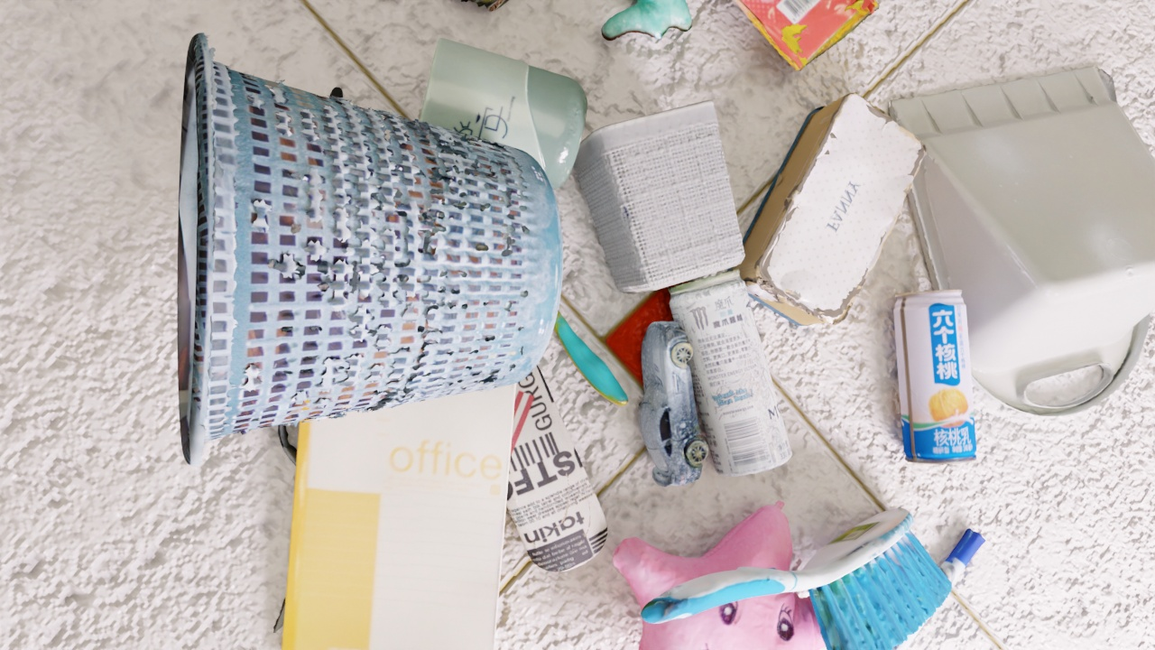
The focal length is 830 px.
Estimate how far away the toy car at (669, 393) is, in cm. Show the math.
Edge pixels: (655, 322), (681, 485)
True size ≈ 12.1 cm
Size in the image = sqrt((681 - 655)^2 + (485 - 322)^2) = 165 px
Distance from the camera = focal length * true size / size in the image = 830 * 12.1 / 165 = 60.9 cm
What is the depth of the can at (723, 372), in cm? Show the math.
Edge pixels: (703, 278), (757, 472)
True size ≈ 15.0 cm
Size in the image = sqrt((757 - 703)^2 + (472 - 278)^2) = 201 px
Distance from the camera = focal length * true size / size in the image = 830 * 15.0 / 201 = 61.9 cm
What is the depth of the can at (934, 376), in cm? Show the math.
Edge pixels: (927, 291), (939, 461)
True size ≈ 13.4 cm
Size in the image = sqrt((939 - 927)^2 + (461 - 291)^2) = 170 px
Distance from the camera = focal length * true size / size in the image = 830 * 13.4 / 170 = 65.4 cm
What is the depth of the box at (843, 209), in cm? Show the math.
Edge pixels: (881, 111), (777, 313)
True size ≈ 17.5 cm
Size in the image = sqrt((881 - 777)^2 + (313 - 111)^2) = 227 px
Distance from the camera = focal length * true size / size in the image = 830 * 17.5 / 227 = 64.0 cm
